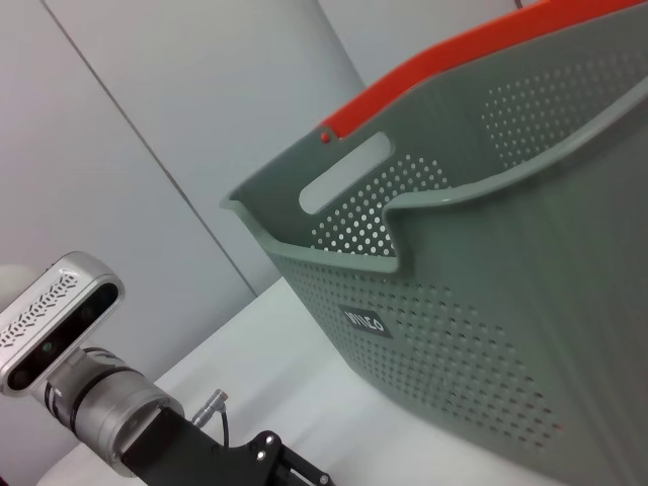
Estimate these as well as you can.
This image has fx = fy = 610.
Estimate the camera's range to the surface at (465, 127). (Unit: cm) The surface at (465, 127) sits about 57.3 centimetres away.
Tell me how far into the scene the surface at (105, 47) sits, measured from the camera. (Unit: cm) It's 79.7 centimetres away.
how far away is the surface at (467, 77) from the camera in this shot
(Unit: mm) I'd estimate 544 millimetres.
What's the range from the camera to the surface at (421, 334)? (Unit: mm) 335 millimetres or so.
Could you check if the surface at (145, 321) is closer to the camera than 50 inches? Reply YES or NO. YES
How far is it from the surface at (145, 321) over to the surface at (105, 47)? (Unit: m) I'd say 0.365 metres.
